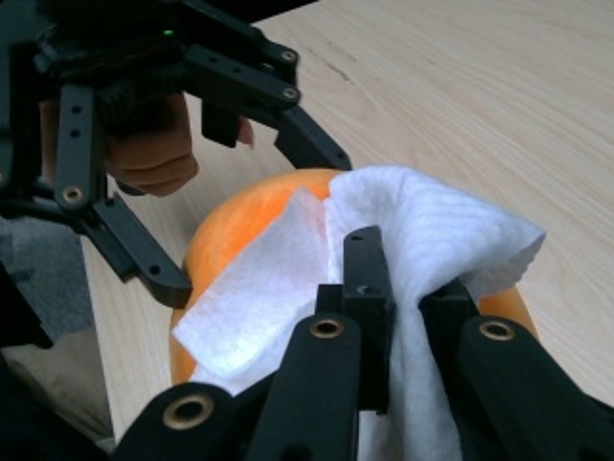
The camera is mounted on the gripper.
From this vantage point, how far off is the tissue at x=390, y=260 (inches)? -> 3.5 inches
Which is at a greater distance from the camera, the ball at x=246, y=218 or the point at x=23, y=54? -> the point at x=23, y=54
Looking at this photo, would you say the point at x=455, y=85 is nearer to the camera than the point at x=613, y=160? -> no
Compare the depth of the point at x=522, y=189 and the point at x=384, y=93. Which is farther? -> the point at x=384, y=93
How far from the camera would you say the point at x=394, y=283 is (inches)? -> 3.3 inches
